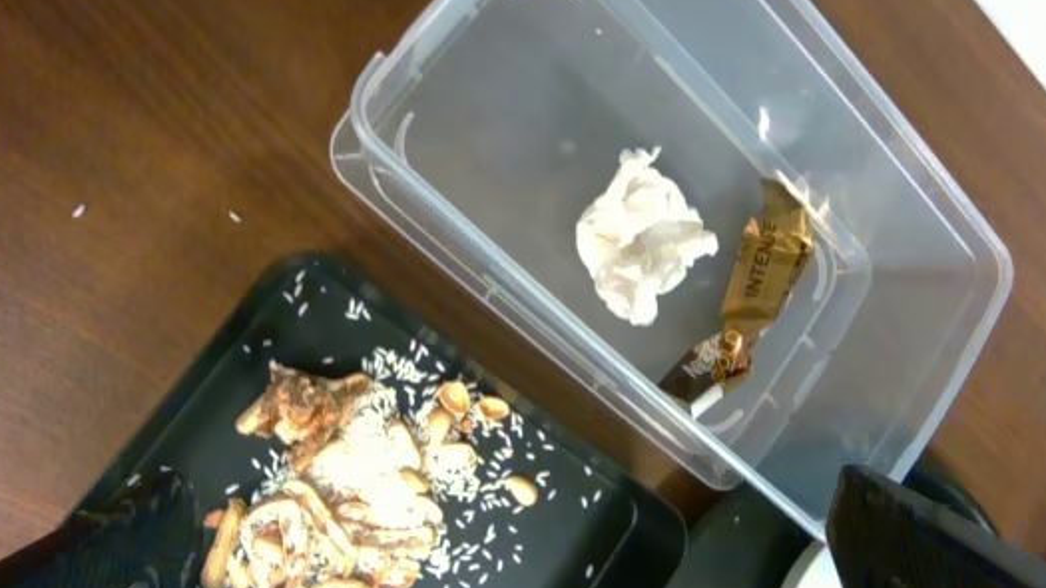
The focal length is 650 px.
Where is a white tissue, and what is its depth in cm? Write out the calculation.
Location: (644, 240)
Opposite edges: (588, 268), (687, 204)
Size in pixels = sqrt((687 - 588)**2 + (268 - 204)**2) = 118 px
Real size ~ 6.6 cm
Distance = focal length * real size / size in pixels = 650 * 6.6 / 118 = 36.4 cm
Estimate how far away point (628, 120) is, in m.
0.383
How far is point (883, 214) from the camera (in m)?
0.384
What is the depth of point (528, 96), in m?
0.363
